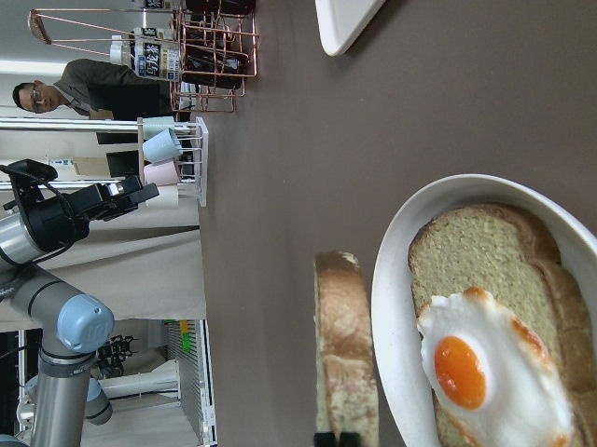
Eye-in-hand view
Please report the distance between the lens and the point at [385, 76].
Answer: 34.7 centimetres.
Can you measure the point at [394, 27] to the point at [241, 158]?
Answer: 52.0 centimetres.
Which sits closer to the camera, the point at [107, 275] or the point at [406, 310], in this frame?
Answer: The point at [406, 310].
